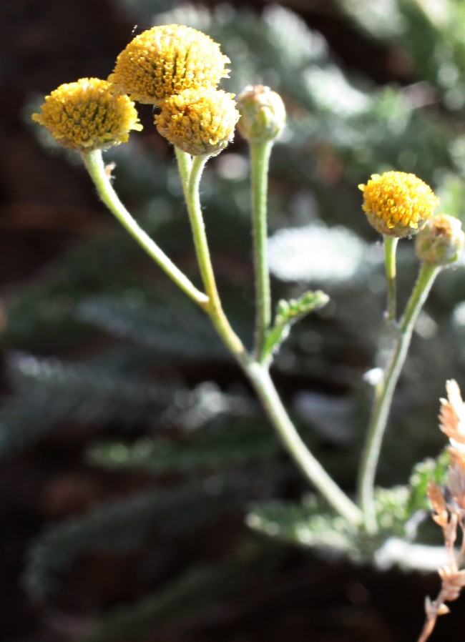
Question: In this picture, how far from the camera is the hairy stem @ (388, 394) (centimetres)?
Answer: 10.8

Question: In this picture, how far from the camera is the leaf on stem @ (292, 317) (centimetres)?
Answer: 10.5

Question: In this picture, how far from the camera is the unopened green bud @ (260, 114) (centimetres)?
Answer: 9.8

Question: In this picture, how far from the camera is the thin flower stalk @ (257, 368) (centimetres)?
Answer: 10.7

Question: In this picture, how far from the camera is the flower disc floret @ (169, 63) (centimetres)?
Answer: 8.9

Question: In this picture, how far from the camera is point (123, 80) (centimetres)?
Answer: 9.0

